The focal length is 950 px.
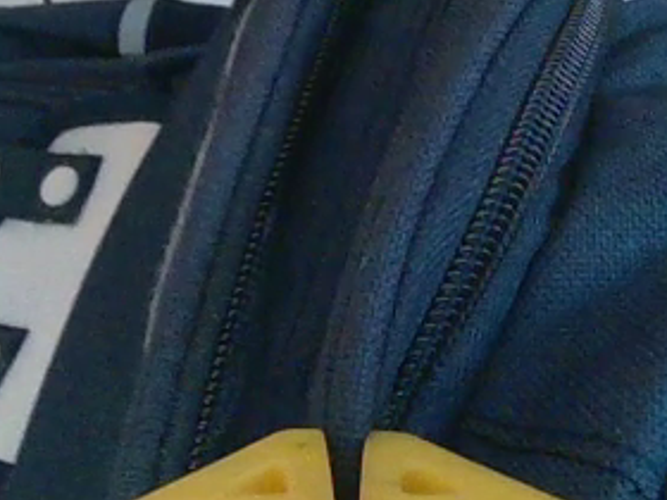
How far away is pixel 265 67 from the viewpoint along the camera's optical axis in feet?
0.402

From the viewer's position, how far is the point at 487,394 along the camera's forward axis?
0.360ft

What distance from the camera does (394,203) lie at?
0.100m

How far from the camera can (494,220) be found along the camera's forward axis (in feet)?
0.359

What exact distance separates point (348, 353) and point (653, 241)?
0.043m

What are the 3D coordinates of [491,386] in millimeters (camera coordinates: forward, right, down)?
(110, 18, 15)

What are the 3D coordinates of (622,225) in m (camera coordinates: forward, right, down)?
(0.114, 0.035, -0.003)

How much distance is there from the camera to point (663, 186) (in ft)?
0.379

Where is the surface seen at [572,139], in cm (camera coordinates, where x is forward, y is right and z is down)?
(11.8, 3.0, -1.4)

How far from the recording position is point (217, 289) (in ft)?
0.378

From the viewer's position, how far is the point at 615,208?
11.4 centimetres

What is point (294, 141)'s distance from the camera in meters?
0.125

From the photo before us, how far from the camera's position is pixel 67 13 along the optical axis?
0.401m
